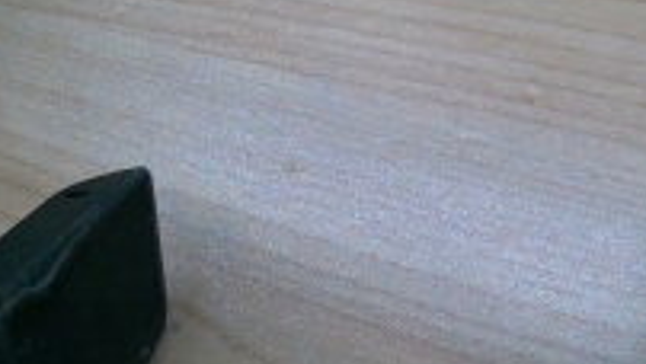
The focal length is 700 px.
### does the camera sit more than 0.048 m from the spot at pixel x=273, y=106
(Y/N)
Y

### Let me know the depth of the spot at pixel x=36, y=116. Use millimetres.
The z-distance from the camera to the spot at pixel x=36, y=116 is 120 mm.

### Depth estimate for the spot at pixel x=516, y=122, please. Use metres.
Relative to the camera, the spot at pixel x=516, y=122 sits at a depth of 0.111 m.

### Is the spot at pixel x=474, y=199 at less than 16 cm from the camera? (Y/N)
Y

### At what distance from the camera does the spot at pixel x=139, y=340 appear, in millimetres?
The estimated depth of the spot at pixel x=139, y=340 from the camera is 86 mm.

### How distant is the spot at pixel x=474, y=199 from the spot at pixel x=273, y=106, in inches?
A string stretched from the spot at pixel x=273, y=106 to the spot at pixel x=474, y=199 would measure 1.4 in.

